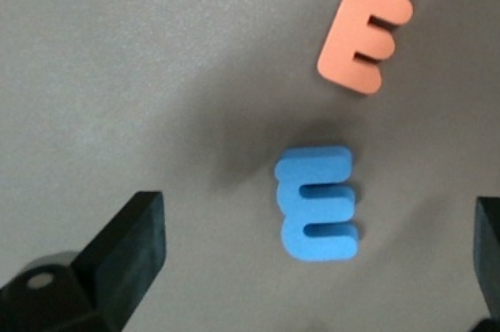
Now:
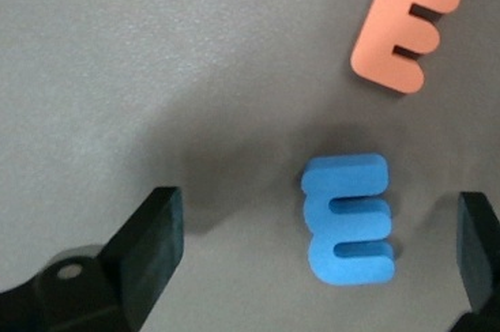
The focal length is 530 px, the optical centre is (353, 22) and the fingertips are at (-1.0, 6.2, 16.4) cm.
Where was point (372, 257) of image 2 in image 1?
[338, 237]
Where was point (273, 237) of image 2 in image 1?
[250, 218]
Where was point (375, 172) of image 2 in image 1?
[340, 162]
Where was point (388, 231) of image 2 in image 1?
[352, 215]
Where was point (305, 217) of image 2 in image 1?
[278, 201]
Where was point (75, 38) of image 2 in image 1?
[78, 42]
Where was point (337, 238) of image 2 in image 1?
[306, 220]
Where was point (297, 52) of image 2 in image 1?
[272, 56]
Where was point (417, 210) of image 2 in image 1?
[379, 195]
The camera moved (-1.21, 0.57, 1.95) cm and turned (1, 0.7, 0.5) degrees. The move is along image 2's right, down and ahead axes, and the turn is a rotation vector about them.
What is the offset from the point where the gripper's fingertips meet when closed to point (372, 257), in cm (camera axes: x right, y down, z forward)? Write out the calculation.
Same point in image 1: (338, 237)
Lens distortion: small
With the camera's turn undone = (338, 237) rotated by (-1, -0.7, -0.5) degrees = (333, 248)
Shift in x = 333 − 372 = -39 px
Pixels from centre = 333 − 353 = -20 px
Depth = (focal length × move right − pixels from centre × move ahead) ÷ shift = (530 × (-1.21) − (-20) × 1.95) ÷ (-39) = (-641.3 − (-39)) ÷ (-39) = -602.3 ÷ (-39) = 15.4 cm
Right of the camera = (x − centre x) × depth ÷ focal length = (372 − 353) × 15.4 ÷ 530 = 0.6 cm
Down from the camera = (y − centre y) × depth ÷ focal length = (257 − 22) × 15.4 ÷ 530 = 6.8 cm
From the fingertips = (right, down, depth) − fingertips = (0.6, 6.8, 15.4) − (-1.0, 6.2, 16.4) = (1.6, 0.6, -1.0) cm
If I closed now, would that point be between the fingertips? yes
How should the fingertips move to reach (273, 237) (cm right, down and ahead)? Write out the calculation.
Same point in image 1: (250, 218)
Lens distortion: small
With the camera's turn undone = (250, 218) rotated by (-1, -0.7, -0.5) degrees = (244, 230)
Shift in x = 244 − 273 = -29 px
Pixels from centre = 244 − 353 = -109 px
Depth = (focal length × move right − pixels from centre × move ahead) ÷ shift = (530 × (-1.21) − (-109) × 1.95) ÷ (-29) = (-641.3 − (-212.55)) ÷ (-29) = -428.75 ÷ (-29) = 14.8 cm
Right of the camera = (x − centre x) × depth ÷ focal length = (273 − 353) × 14.8 ÷ 530 = -2.2 cm
Down from the camera = (y − centre y) × depth ÷ focal length = (237 − 22) × 14.8 ÷ 530 = 6.0 cm
From the fingertips = (right, down, depth) − fingertips = (-2.2, 6.0, 14.8) − (-1.0, 6.2, 16.4) = (-1.2, -0.2, -1.6) cm
If I closed now, would that point be between the fingertips? yes
